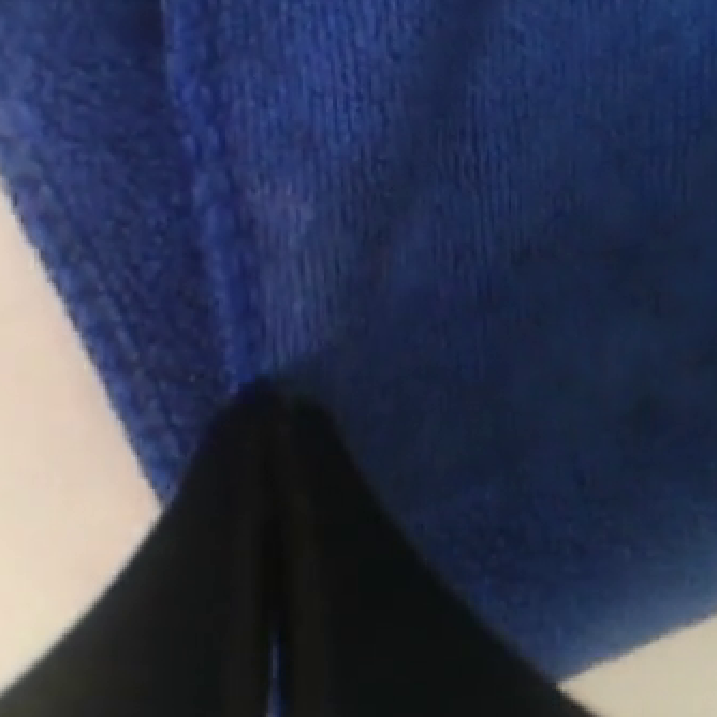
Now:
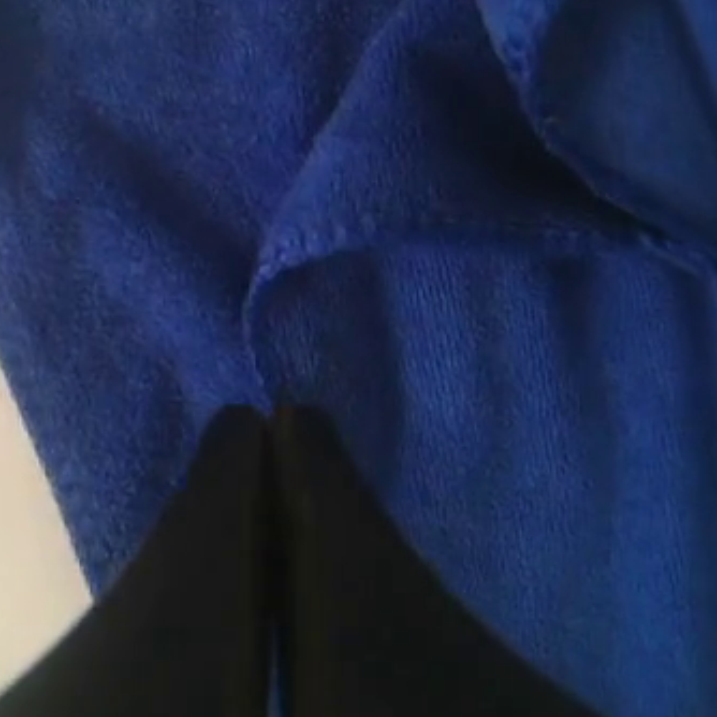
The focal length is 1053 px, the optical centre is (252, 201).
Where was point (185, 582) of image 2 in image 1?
on the gripper
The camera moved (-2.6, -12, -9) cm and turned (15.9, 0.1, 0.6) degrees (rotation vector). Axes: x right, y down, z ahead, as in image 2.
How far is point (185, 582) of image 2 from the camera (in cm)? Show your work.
In image 1: it moves with the camera, so can't triangulate
Depth ≈ 8.0 cm
